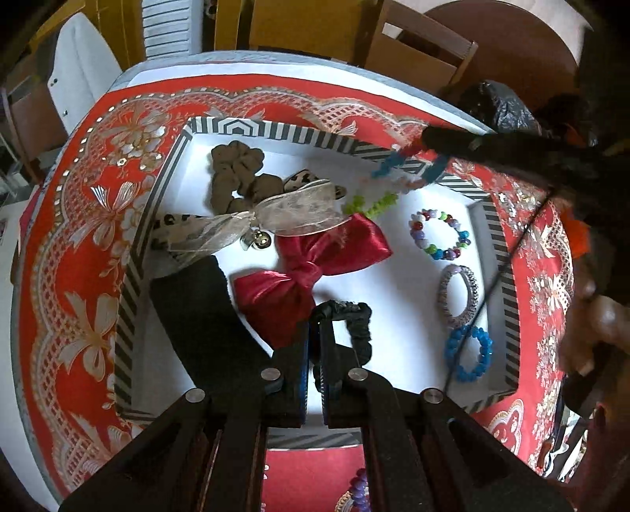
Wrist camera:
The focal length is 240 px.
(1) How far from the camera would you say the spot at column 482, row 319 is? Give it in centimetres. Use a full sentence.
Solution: The camera sees the spot at column 482, row 319 at a depth of 21 cm.
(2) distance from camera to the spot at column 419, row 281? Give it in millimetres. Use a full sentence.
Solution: The camera is separated from the spot at column 419, row 281 by 201 mm.
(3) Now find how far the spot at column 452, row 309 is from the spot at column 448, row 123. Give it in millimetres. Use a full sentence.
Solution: The straight-line distance between the spot at column 448, row 123 and the spot at column 452, row 309 is 348 mm.
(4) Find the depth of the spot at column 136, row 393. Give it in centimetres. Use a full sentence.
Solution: The estimated depth of the spot at column 136, row 393 from the camera is 11 cm.
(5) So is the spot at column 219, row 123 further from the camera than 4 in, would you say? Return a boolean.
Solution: True
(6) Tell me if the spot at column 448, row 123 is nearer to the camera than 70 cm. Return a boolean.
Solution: True
